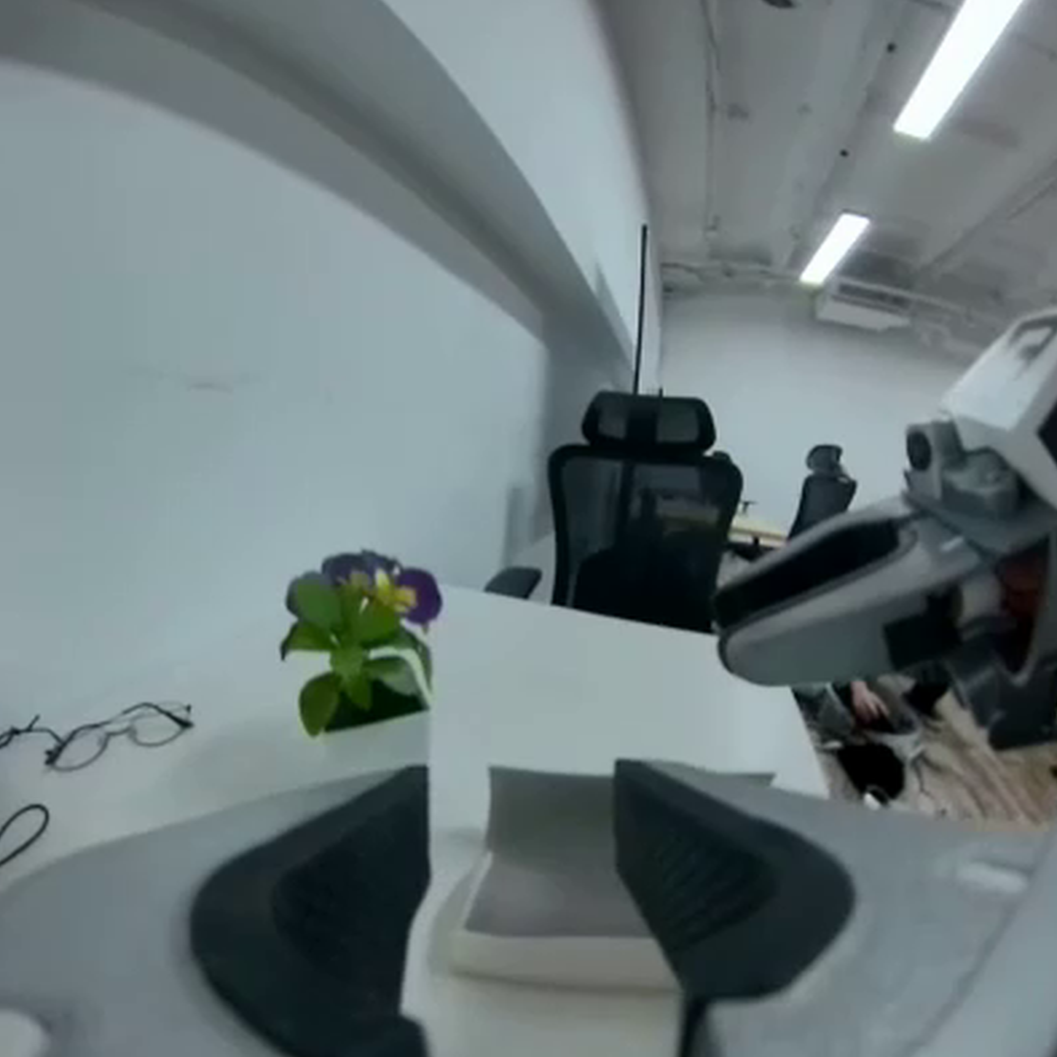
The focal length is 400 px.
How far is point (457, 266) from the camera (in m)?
0.66
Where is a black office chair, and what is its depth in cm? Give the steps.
Pixel: (650, 529)
Edges: (548, 490), (731, 520)
Span in pixels = √((731 - 548)² + (520 - 490)²) = 185 px
Real span ≈ 46.7 cm
Distance = focal length × real span / span in pixels = 400 × 46.7 / 185 = 101.0 cm
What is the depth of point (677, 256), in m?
2.78
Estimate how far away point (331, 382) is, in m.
0.48
